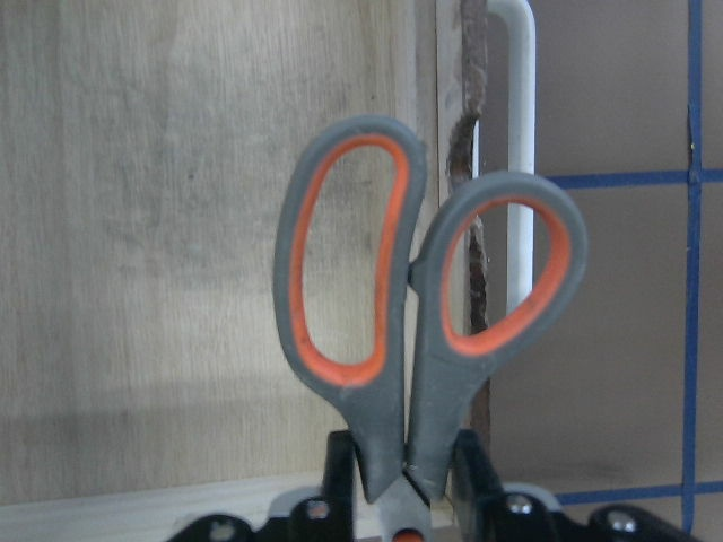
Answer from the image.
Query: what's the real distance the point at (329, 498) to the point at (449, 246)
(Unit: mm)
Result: 67
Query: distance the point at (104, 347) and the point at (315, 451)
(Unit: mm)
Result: 117
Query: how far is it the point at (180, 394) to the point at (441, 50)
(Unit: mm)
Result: 200
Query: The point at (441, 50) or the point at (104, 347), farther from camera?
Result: point at (104, 347)
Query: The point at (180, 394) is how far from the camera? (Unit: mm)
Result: 260
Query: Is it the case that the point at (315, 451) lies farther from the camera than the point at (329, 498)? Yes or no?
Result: Yes.
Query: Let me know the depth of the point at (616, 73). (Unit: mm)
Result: 370
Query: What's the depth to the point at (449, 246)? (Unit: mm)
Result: 137
